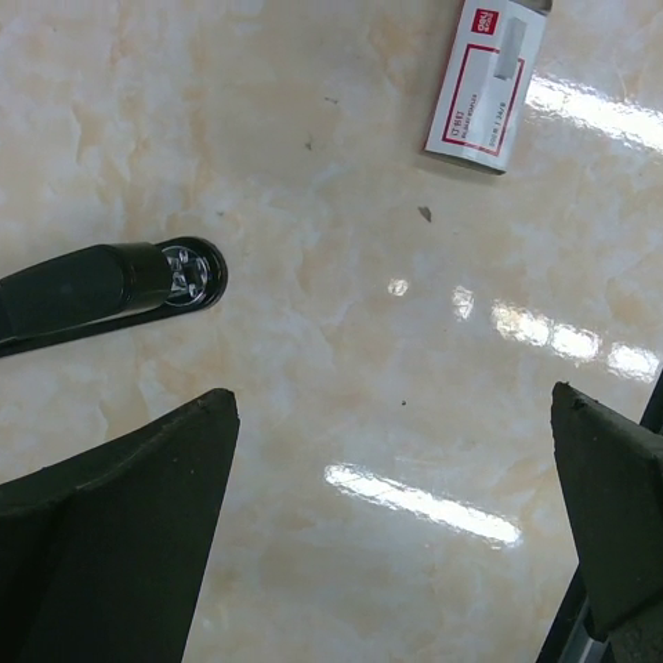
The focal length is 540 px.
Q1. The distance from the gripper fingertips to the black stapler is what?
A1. 12.4 cm.

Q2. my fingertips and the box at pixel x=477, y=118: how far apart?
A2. 14.6 cm.

